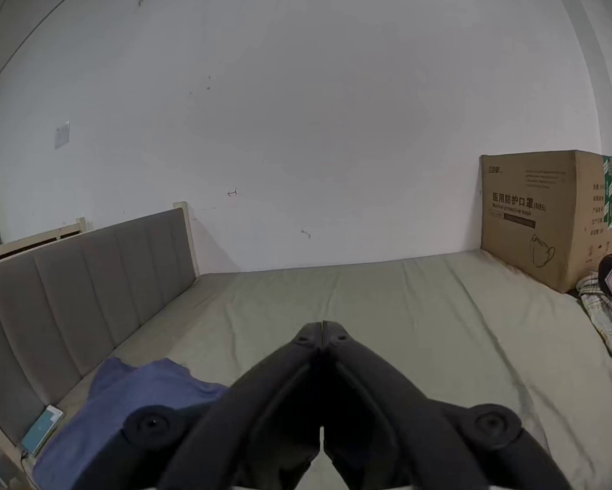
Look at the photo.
Roughly how far is pixel (106, 196) from pixel (312, 95) in the actual scene, in millimetres?
Answer: It comes to 1309 mm.
What's the camera depth reading for pixel (299, 112), in millimetres?
Answer: It's roughly 1001 mm from the lens.
What's the depth of pixel (347, 316) in this frame, in millimetres?
Answer: Its depth is about 720 mm.
Which has more distance from the camera: pixel (312, 95) or pixel (106, 196)?
Answer: Pixel (106, 196) is further away.
